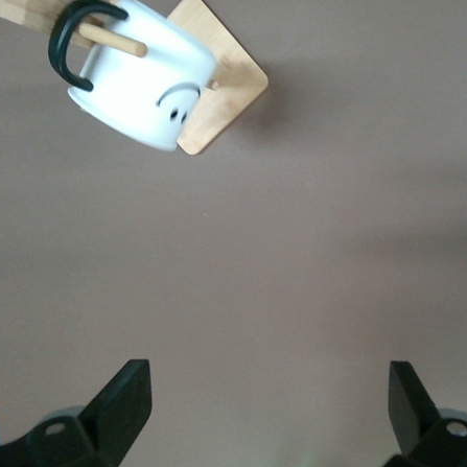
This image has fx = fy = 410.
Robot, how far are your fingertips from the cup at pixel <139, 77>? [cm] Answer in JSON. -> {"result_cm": 24.6}
